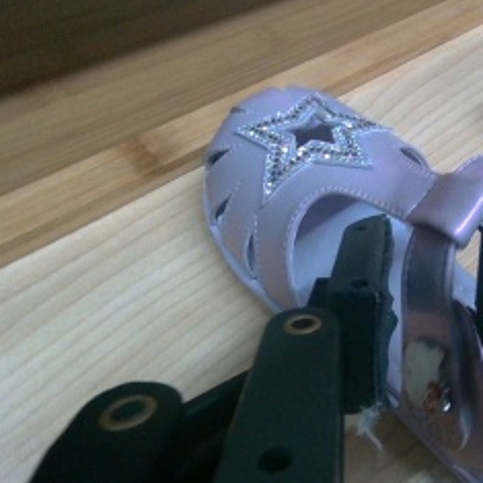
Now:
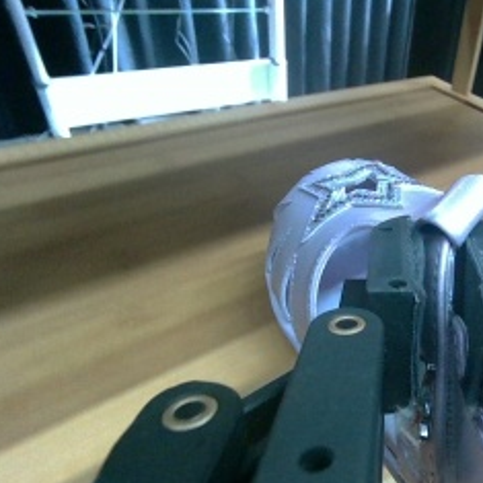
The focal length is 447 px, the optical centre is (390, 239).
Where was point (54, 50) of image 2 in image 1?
out of view
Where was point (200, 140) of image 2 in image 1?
out of view
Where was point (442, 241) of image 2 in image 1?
moved
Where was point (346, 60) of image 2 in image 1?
out of view
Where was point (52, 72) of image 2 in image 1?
out of view
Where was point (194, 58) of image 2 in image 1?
out of view
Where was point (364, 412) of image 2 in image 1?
on the gripper
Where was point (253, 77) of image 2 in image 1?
out of view
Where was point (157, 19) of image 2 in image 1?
out of view
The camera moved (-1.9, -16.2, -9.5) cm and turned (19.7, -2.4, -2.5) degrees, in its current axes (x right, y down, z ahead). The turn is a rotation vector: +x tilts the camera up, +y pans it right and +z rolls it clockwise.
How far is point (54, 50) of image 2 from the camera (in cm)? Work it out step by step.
Match in image 1: out of view, so can't triangulate
Depth by eye ~ 163.0 cm
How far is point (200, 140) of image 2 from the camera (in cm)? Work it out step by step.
Match in image 1: out of view, so can't triangulate
Depth by eye ~ 29.9 cm
